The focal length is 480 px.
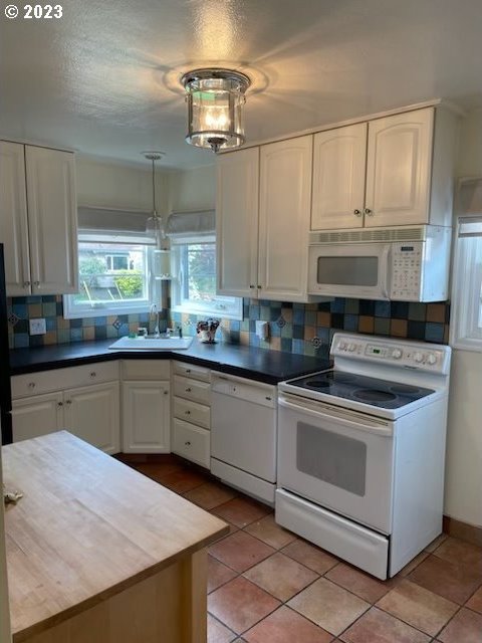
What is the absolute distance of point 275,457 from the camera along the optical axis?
9.17ft

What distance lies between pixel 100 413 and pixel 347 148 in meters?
2.36

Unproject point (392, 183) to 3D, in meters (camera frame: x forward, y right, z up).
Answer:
(2.43, 0.77, 0.70)

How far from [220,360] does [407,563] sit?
1.55 meters

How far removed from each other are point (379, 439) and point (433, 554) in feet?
2.71

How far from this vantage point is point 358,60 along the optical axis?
182 centimetres

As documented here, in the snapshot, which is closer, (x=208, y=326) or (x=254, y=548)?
(x=254, y=548)

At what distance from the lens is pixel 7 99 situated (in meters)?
2.29

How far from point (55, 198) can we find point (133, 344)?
118 cm

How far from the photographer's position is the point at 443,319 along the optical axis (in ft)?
8.53

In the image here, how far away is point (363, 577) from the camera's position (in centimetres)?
235

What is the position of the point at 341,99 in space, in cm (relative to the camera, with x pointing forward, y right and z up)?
(227, 48, 105)

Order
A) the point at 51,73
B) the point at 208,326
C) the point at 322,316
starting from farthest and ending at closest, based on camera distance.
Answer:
the point at 208,326 > the point at 322,316 > the point at 51,73

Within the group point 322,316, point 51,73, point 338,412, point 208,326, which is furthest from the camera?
point 208,326

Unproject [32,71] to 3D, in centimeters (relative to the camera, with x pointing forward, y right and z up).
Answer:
(194, -85, 101)

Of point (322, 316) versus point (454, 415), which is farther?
point (322, 316)

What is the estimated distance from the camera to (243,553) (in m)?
2.54

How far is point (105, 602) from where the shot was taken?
1.10 metres

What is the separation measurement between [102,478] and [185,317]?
2.79 meters

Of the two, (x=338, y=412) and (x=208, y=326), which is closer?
(x=338, y=412)

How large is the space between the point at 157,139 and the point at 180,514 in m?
2.44

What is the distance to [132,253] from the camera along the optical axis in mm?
4168

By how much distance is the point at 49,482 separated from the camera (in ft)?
4.88
